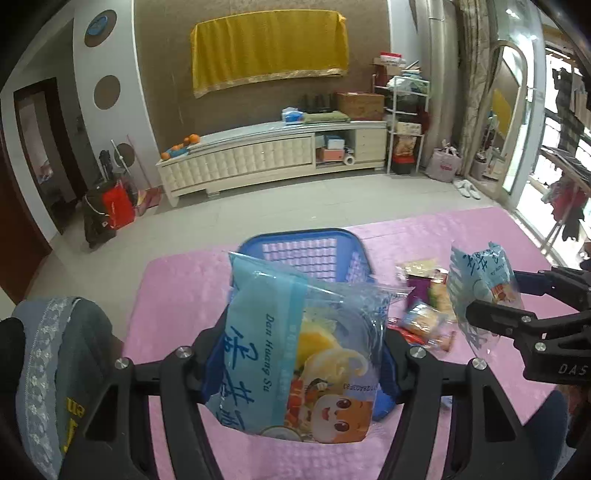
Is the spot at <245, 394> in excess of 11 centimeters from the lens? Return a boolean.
false
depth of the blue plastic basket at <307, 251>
It's about 33.0 centimeters away.
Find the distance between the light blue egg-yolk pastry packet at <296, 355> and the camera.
Approximately 8.1 centimeters.
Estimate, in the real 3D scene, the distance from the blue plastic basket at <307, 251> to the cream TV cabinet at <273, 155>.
About 117.2 centimeters apart.
